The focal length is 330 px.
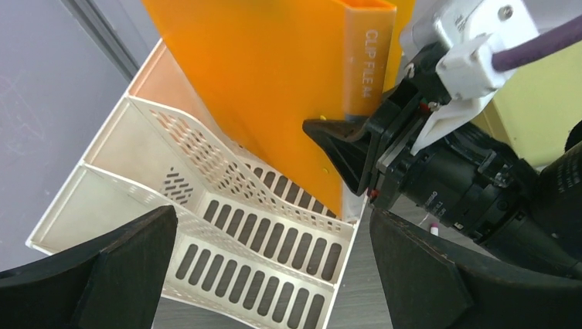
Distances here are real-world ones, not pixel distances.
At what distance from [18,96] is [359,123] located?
1.352 feet

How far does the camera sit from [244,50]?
283 mm

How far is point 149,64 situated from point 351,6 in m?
0.254

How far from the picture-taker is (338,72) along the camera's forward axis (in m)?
0.227

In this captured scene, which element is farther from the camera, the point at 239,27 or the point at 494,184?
the point at 239,27

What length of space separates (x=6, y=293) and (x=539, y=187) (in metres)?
0.215

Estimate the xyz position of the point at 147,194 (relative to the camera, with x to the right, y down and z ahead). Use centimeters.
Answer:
(-14.2, 2.9, 32.3)

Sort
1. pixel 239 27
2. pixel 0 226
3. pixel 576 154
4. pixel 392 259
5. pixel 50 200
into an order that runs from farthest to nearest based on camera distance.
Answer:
pixel 50 200
pixel 0 226
pixel 239 27
pixel 576 154
pixel 392 259

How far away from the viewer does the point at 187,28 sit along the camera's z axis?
313 millimetres

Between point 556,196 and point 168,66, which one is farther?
point 168,66

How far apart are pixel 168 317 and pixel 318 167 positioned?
13.29 inches

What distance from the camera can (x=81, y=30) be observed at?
0.514 metres

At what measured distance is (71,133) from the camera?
1.568ft

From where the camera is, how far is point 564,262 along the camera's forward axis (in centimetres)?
17.8

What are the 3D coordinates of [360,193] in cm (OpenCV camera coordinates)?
(5.6, 2.3, 27.1)

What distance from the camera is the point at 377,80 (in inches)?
8.62

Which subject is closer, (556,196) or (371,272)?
(556,196)

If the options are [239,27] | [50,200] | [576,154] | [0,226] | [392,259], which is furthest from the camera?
[50,200]

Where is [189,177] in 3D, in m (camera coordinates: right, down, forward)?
(-0.153, 0.019, 0.498)

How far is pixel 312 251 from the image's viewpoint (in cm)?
51.3

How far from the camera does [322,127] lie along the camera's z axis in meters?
0.269

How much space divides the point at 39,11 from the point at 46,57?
60 millimetres

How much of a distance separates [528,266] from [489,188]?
0.049 m
